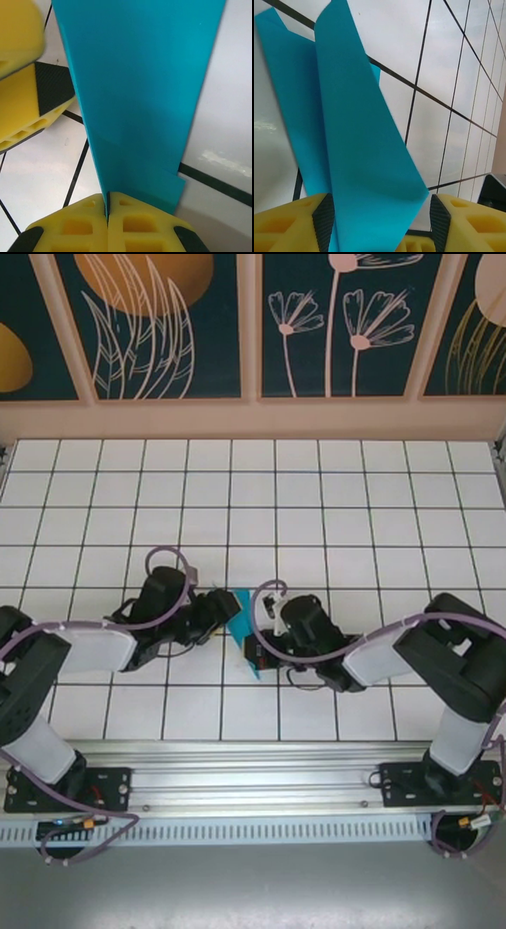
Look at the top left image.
Forward distance along the gripper's axis, fingertips to the paper at pixel <145, 79>?
A. 3.5 centimetres
B. 1.8 centimetres
-> B
Looking at the image, how far left or right of the fingertips is the paper at pixel <145, 79>?
-> Right by 1.5 centimetres.
To aim straight at the paper at pixel <145, 79>, how far up or down in the tool frame should the gripper travel?
A. up by 5.2 centimetres
B. down by 5.2 centimetres
-> A
